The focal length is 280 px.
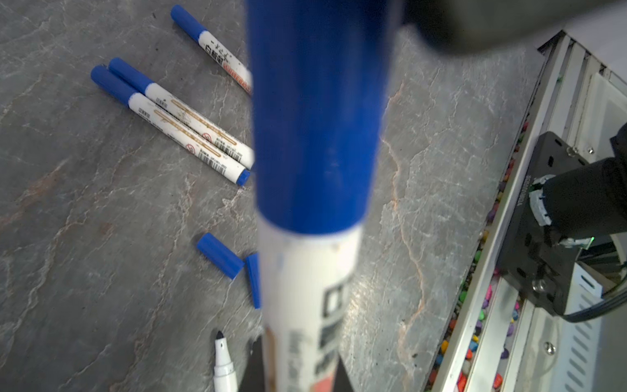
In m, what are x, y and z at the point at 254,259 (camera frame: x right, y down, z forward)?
(-0.042, 0.042, 0.193)

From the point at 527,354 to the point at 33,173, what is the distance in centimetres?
40.8

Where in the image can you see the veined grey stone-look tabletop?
(37, 206)

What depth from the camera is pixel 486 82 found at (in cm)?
36.3

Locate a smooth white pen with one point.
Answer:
[307, 313]

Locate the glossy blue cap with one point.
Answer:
(315,99)

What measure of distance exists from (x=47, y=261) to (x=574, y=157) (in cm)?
52.2

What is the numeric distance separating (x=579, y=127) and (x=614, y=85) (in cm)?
14.5

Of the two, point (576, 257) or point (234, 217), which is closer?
point (234, 217)

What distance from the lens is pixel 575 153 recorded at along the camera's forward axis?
35.9 centimetres

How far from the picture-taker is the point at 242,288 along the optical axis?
0.195 metres

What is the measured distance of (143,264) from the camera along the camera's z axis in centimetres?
17.7

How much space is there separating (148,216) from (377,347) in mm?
191

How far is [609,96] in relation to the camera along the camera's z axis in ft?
1.472

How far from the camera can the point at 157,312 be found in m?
0.172

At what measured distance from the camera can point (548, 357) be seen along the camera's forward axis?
265 millimetres

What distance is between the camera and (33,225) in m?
0.162

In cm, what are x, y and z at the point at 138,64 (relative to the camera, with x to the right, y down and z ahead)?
(-14.6, -10.3, 21.8)

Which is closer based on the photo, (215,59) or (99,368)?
(99,368)

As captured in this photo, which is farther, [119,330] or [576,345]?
[576,345]
